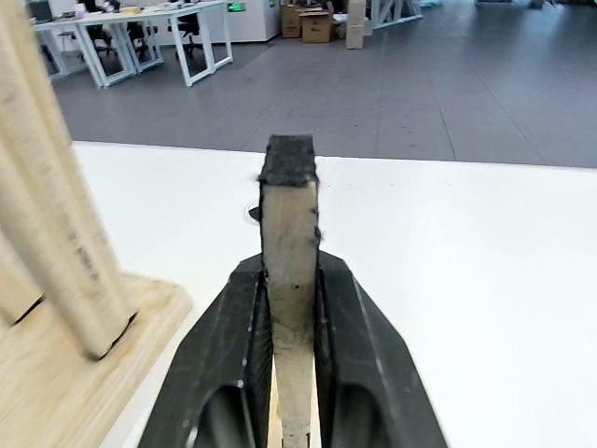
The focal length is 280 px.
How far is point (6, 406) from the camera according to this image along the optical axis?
0.168m

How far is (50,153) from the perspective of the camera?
11.4 centimetres

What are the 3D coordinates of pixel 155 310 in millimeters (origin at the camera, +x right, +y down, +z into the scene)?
(-103, 50, 209)

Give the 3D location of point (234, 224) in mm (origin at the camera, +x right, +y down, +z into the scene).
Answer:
(-68, -20, 319)

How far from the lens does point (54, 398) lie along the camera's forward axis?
0.562 feet

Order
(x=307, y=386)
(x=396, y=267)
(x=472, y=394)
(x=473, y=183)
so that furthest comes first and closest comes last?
(x=473, y=183) → (x=396, y=267) → (x=472, y=394) → (x=307, y=386)

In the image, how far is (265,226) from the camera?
0.065m

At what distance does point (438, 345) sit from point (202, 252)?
0.738ft

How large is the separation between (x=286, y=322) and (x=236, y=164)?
0.371 metres

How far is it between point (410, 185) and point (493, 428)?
0.834ft

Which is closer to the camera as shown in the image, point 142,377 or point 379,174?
point 142,377

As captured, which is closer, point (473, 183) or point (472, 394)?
point (472, 394)

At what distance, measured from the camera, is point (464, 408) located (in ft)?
0.571

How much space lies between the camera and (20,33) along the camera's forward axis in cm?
9.3

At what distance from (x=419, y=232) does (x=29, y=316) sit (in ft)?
1.130

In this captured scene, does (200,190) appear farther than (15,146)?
Yes

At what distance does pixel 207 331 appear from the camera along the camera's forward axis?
2.47 inches

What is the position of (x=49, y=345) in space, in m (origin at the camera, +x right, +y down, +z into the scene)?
(-0.172, 0.073, 0.197)

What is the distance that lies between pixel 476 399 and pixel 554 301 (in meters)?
0.111

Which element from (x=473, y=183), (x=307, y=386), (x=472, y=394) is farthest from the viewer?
(x=473, y=183)

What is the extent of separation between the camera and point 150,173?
0.415 metres

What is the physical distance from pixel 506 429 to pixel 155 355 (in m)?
0.227

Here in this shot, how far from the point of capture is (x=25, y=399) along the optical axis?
6.75 inches
